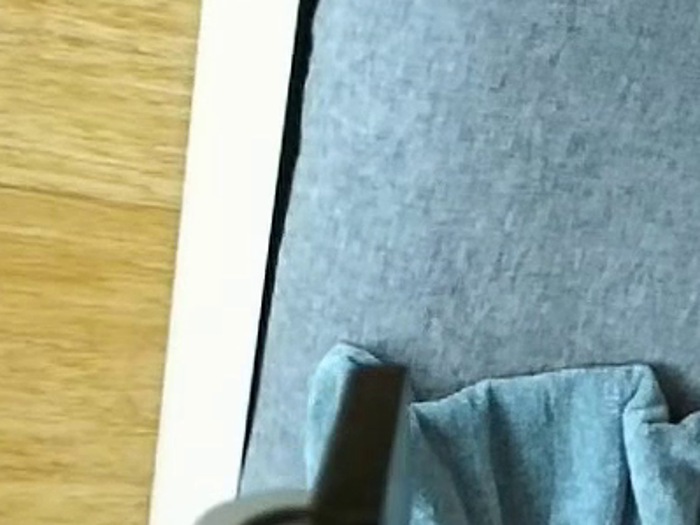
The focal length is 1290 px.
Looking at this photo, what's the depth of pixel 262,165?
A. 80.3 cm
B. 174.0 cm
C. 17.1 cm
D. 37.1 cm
A. 80.3 cm
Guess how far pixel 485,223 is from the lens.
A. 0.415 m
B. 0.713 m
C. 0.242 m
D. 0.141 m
B. 0.713 m
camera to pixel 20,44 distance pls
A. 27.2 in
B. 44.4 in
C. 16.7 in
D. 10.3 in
B. 44.4 in
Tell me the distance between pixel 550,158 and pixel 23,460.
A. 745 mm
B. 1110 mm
A. 745 mm
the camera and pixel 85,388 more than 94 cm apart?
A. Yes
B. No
A. Yes
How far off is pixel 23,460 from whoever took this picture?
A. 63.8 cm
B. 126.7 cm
B. 126.7 cm
